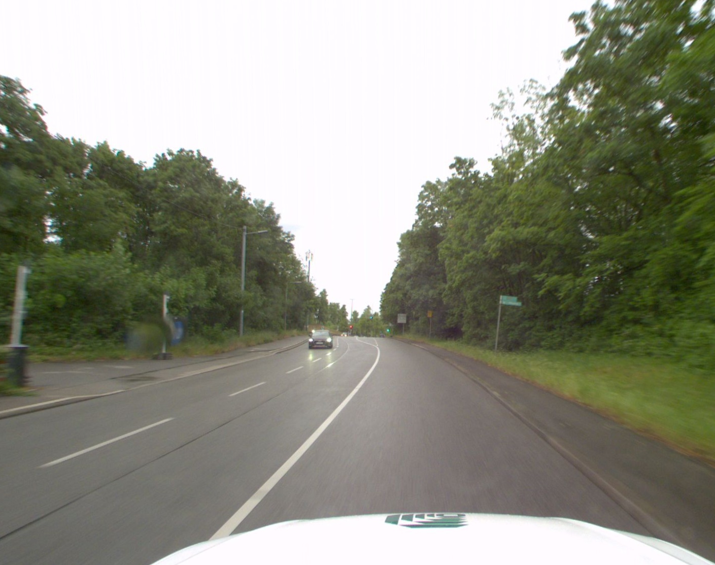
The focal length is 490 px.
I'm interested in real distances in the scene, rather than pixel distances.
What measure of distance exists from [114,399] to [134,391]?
1.79 m

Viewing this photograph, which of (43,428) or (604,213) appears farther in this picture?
(604,213)

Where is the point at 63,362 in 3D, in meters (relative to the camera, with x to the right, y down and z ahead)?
(-11.58, 3.28, 21.21)

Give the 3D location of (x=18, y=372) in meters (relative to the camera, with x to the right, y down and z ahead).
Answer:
(-7.88, 2.16, 12.61)

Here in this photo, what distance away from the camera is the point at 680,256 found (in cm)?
1416

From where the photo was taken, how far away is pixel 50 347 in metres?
22.2

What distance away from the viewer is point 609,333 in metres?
17.2

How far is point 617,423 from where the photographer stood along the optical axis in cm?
682

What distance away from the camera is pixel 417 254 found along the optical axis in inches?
1985

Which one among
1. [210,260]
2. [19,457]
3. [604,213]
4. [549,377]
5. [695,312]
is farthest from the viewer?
[210,260]

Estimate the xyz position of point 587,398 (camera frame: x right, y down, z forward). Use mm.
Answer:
(4352, 2141, 8650)

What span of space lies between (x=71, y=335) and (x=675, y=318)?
933 inches

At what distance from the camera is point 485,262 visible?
92.4 ft

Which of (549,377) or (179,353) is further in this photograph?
(179,353)

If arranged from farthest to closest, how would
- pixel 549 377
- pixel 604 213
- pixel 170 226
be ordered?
1. pixel 170 226
2. pixel 604 213
3. pixel 549 377

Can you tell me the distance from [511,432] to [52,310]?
22.3 m

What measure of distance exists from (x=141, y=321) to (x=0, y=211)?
750cm

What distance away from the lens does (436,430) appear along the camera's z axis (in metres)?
7.11

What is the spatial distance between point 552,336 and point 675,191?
15.6 m

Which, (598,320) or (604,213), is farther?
(604,213)

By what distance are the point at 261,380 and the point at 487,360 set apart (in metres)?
9.15

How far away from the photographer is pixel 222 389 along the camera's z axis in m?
13.1

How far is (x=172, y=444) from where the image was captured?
6791 millimetres
